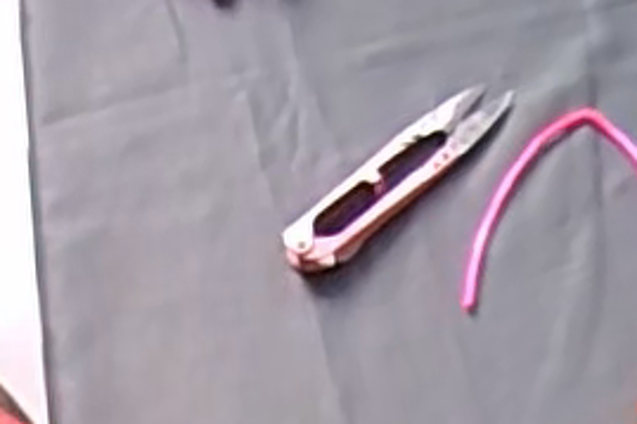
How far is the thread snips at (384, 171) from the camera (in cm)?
47.4
